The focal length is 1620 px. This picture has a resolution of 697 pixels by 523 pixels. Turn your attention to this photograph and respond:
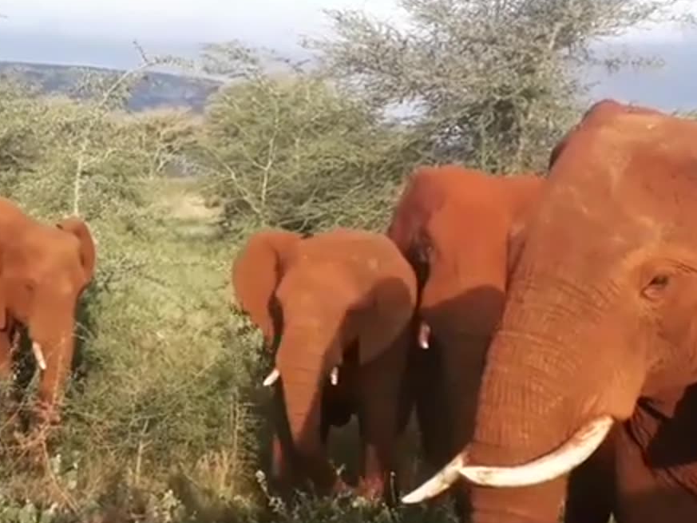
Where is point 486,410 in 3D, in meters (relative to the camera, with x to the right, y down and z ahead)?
(0.32, 0.35, 3.81)

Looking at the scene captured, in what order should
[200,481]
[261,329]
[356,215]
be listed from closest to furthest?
[200,481] → [261,329] → [356,215]

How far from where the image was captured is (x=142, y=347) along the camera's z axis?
9.68m

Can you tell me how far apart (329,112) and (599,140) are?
42.0ft

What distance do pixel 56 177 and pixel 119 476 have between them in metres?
6.32

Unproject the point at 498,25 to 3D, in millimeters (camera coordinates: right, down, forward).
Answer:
(1508, -2376, 16387)

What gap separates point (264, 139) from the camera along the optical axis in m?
17.4

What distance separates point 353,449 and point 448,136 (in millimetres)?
7007

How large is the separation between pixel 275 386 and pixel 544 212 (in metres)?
4.64

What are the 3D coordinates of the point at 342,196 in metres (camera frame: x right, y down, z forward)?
(-0.06, -0.63, 15.71)

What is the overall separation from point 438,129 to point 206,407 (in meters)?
7.73

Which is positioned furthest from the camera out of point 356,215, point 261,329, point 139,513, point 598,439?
point 356,215

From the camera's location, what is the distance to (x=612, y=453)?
5.21m

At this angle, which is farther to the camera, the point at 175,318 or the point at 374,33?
the point at 374,33

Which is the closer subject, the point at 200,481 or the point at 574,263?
the point at 574,263

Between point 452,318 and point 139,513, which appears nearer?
point 139,513

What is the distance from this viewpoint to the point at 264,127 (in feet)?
57.6

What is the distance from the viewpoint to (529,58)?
16.0 m

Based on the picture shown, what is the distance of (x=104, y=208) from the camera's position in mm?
13863

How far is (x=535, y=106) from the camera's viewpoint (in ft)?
50.8

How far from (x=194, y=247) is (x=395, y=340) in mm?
9343

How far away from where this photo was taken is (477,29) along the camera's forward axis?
16317mm

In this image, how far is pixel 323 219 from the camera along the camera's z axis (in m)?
15.5
